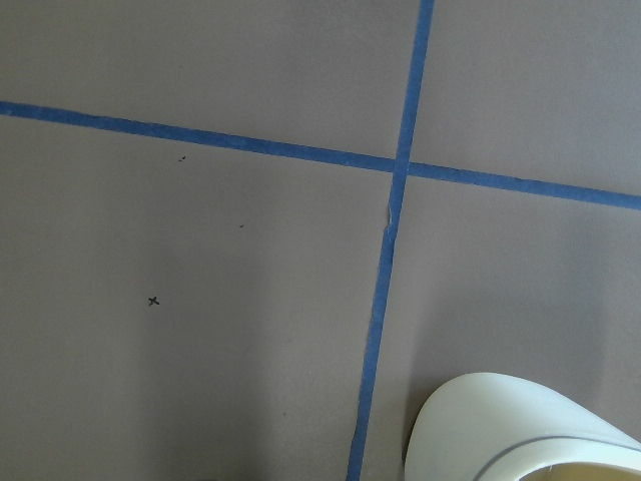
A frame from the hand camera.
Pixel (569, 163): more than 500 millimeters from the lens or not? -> No
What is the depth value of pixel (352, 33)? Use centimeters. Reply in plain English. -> Pixel (352, 33) is at a depth of 33.7 centimeters.
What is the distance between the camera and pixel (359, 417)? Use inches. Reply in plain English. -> Pixel (359, 417) appears at a camera distance of 13.7 inches.
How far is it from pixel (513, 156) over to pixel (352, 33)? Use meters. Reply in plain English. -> Between pixel (513, 156) and pixel (352, 33), the distance is 0.149 meters.
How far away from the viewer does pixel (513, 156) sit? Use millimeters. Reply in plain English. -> Looking through the camera, pixel (513, 156) is about 343 millimeters away.
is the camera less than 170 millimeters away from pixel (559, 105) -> No
